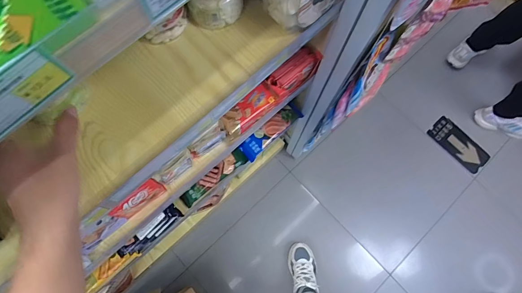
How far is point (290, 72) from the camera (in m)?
0.677
